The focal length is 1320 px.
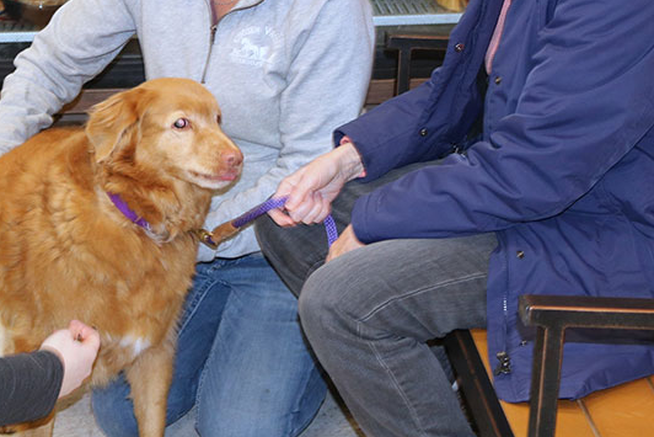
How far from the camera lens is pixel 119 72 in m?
4.02

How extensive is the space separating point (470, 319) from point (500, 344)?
0.18 m

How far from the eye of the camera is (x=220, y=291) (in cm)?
328

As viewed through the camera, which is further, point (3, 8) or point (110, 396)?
point (3, 8)

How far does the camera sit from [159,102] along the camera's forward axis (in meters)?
2.64

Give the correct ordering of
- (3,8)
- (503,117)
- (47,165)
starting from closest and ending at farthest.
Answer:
(503,117) → (47,165) → (3,8)

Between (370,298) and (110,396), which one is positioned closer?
(370,298)

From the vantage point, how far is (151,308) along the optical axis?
9.21 feet

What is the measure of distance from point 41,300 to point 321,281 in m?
0.70

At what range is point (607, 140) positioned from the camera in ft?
6.99

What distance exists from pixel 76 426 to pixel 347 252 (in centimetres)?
115

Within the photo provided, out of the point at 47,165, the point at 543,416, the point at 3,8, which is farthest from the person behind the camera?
the point at 3,8

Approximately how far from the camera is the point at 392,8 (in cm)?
420

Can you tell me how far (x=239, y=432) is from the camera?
9.90ft

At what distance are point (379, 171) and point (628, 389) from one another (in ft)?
2.42

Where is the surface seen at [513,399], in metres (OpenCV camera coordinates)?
(0.30, 0.29, 2.19)

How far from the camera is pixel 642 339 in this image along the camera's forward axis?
7.52 feet

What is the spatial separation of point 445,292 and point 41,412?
2.40 ft

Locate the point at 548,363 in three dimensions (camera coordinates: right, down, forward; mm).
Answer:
(319, 208, 1927)

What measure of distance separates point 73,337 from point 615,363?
91 cm

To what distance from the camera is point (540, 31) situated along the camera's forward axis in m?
2.23

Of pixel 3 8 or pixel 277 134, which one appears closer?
pixel 277 134

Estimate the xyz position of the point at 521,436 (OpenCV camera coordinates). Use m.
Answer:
(0.31, 0.34, 2.11)
